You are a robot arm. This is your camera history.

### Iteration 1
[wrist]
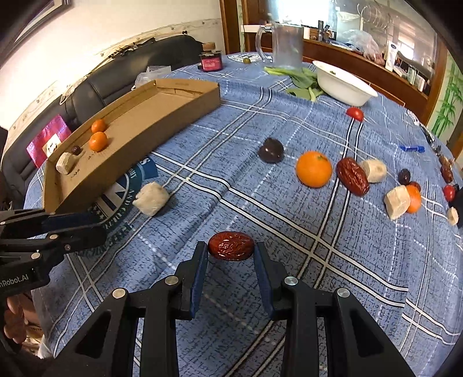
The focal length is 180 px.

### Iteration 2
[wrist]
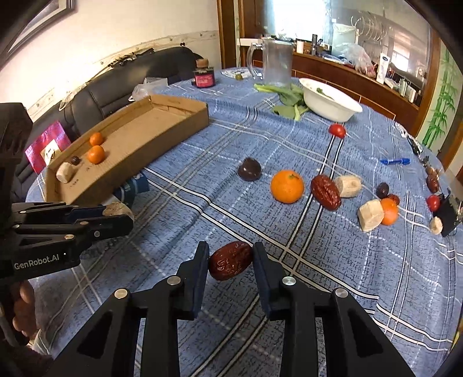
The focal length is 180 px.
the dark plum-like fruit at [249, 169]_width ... 0.027 m
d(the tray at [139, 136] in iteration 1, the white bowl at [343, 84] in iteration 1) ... 0.337 m
